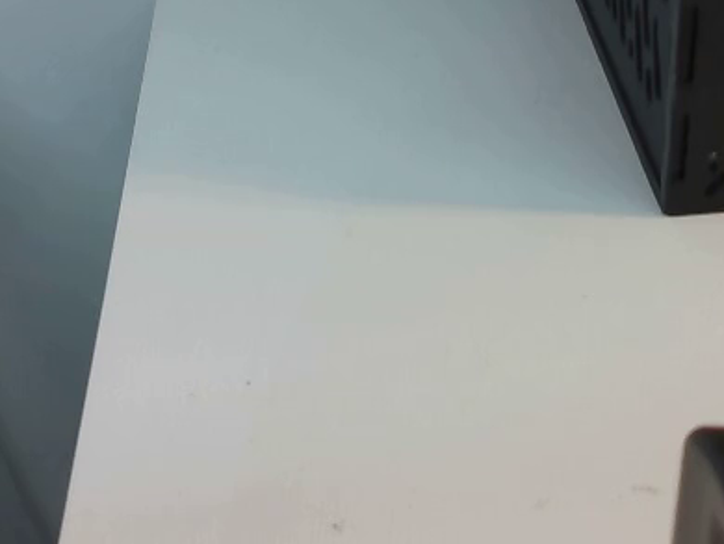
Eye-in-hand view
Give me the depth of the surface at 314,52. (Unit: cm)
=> It's roughly 46.5 centimeters from the lens.
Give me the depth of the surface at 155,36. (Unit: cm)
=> It's roughly 48.6 centimeters from the lens.
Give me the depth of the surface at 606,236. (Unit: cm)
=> It's roughly 36.7 centimeters from the lens.
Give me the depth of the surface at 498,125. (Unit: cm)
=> It's roughly 41.7 centimeters from the lens.
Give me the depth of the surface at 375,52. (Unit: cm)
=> It's roughly 46.2 centimeters from the lens.
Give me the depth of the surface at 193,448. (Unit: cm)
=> It's roughly 31.3 centimeters from the lens.
